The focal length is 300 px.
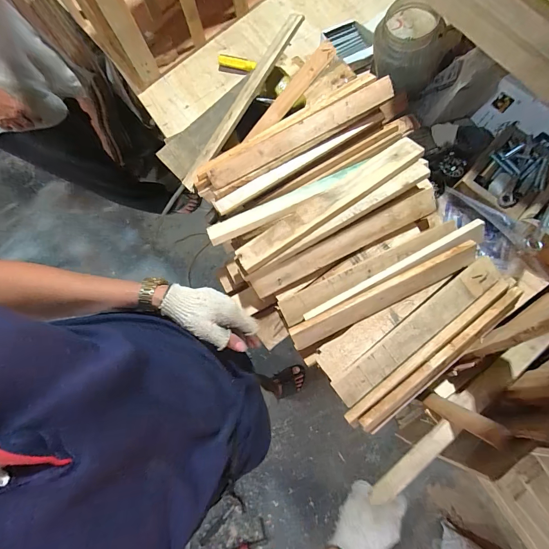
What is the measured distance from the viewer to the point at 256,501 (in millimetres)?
1198

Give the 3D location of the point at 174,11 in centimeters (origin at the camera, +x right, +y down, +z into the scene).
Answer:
(-25.0, -66.3, 76.1)

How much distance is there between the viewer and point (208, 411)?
367 millimetres

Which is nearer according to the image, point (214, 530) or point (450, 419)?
point (450, 419)

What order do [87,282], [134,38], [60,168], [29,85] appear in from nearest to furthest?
[87,282] < [134,38] < [29,85] < [60,168]

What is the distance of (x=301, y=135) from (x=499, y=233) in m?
0.457

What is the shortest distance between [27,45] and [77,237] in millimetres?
847

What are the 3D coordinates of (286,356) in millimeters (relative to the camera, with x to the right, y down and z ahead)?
(54, 360, 1306)

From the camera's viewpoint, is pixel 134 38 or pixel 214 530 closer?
pixel 134 38

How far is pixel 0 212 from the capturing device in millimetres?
1483

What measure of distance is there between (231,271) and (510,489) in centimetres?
99.9

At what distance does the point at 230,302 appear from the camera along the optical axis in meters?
0.454

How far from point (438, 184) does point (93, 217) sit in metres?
1.501

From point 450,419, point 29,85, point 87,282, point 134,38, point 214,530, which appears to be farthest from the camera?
point 214,530

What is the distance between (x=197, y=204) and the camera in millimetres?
1439

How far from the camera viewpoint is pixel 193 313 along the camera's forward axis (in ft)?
1.394

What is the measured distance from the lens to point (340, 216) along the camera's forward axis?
0.508 m

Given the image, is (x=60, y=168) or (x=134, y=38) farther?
(x=60, y=168)

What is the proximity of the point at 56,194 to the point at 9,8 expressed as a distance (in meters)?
0.965

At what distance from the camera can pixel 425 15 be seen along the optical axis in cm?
57.4

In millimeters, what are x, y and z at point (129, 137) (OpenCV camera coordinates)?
(-729, -692, 1537)

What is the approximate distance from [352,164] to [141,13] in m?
0.709

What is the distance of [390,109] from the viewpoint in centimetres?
63.4
